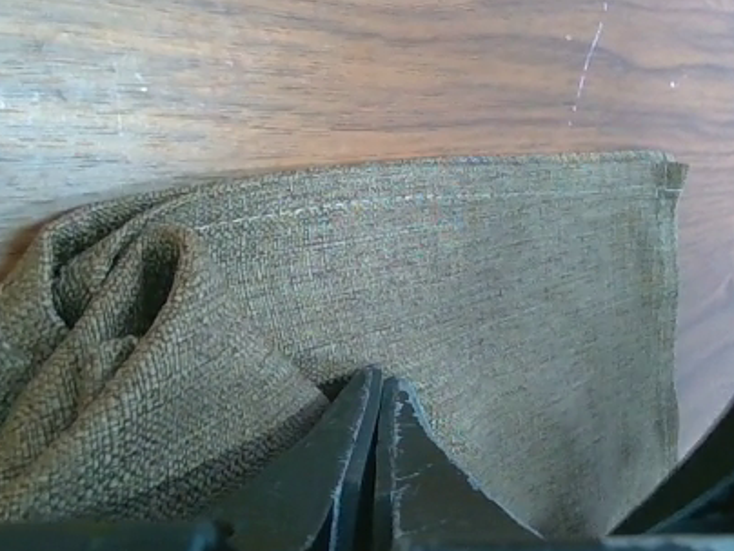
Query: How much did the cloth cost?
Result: Can't tell from the photo
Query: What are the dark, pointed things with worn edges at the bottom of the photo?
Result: The gripper's fingers
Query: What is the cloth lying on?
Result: A wood-grain surface
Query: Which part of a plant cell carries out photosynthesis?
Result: The chloroplast
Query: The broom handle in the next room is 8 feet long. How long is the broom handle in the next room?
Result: The broom handle is 8 feet long.
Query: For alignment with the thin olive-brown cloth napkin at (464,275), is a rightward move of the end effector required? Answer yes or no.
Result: Yes
